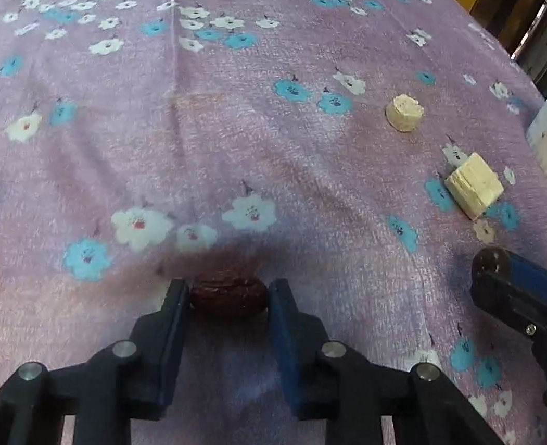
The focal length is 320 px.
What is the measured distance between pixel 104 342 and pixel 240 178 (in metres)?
0.097

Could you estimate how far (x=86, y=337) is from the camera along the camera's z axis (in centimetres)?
10.7

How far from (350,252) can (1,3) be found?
424 millimetres

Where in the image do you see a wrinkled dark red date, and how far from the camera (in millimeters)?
(230, 301), 116 millimeters

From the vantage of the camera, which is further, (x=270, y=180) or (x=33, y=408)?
(x=270, y=180)

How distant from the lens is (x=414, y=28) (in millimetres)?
298

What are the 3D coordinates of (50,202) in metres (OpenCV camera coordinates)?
(-0.107, -0.009, 0.127)

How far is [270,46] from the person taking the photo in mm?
213

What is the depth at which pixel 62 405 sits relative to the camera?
5.7cm

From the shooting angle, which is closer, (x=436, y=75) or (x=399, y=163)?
(x=399, y=163)

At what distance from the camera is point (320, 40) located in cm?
23.3

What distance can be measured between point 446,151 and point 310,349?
0.185 m

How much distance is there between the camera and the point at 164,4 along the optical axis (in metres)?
0.223

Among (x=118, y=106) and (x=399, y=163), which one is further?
(x=399, y=163)

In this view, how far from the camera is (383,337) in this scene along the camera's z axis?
13.4cm

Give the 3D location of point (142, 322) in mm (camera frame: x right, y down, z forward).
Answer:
(-39, 31, 89)

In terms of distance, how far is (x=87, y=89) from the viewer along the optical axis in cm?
16.3

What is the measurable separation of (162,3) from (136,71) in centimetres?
10.9
